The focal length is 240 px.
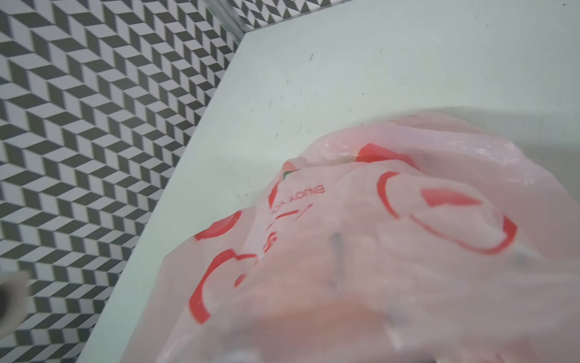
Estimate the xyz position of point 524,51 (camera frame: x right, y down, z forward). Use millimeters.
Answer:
(211, -110, 204)

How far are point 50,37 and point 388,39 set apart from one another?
1.650 feet

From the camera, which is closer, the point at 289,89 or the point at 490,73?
the point at 490,73

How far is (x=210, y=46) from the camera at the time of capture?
0.563 meters

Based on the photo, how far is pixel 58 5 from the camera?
379 millimetres

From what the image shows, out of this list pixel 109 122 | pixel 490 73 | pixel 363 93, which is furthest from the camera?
pixel 109 122

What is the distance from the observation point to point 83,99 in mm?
419

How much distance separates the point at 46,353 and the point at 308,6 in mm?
751

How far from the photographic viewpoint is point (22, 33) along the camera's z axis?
36.0 cm

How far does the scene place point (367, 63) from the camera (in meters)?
0.302

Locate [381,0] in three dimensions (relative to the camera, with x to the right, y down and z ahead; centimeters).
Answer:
(13.2, -24.4, 33.5)

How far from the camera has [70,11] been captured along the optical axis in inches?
15.33

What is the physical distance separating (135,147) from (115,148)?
0.111 feet

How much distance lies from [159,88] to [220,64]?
0.158 metres

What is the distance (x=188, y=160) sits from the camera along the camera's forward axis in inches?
17.84

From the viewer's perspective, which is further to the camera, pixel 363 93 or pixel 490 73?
pixel 363 93

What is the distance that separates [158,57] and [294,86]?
0.317 m

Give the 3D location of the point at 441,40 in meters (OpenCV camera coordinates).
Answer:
(0.168, -0.147, 0.257)

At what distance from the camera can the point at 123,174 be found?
0.480 m

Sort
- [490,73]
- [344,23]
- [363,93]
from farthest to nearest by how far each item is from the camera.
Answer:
[344,23] > [363,93] > [490,73]

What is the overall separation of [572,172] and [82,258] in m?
0.667

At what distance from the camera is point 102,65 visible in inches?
16.89
